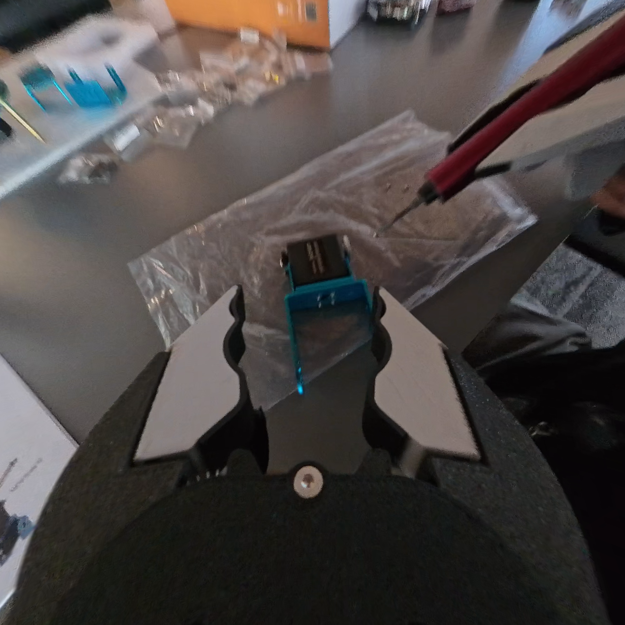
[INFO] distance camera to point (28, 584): 42 mm
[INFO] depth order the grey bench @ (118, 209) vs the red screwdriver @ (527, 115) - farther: the grey bench
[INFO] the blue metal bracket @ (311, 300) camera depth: 188 mm
